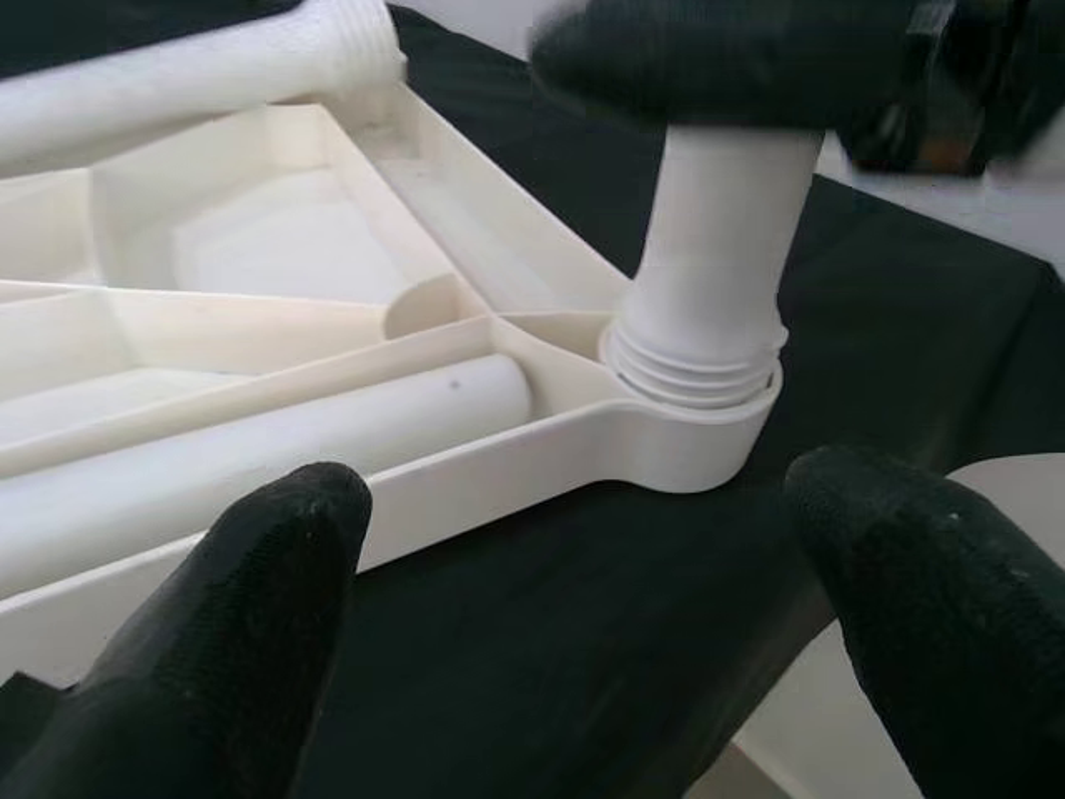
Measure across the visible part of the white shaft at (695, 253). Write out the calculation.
True span: about 3.4 cm
Edge pixels: (648, 239), (779, 279)
Span in the image = sqrt((779 - 648)^2 + (279 - 239)^2) = 137 px
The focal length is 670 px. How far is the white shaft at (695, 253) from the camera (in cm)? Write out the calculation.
Distance = focal length * true span / span in the image = 670 * 3.4 / 137 = 16.6 cm
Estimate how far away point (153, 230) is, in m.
0.283
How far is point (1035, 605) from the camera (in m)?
0.062
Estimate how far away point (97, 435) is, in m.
0.164
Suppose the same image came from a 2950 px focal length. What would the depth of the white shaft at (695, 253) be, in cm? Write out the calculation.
Distance = focal length * true span / span in the image = 2950 * 3.4 / 137 = 73.2 cm
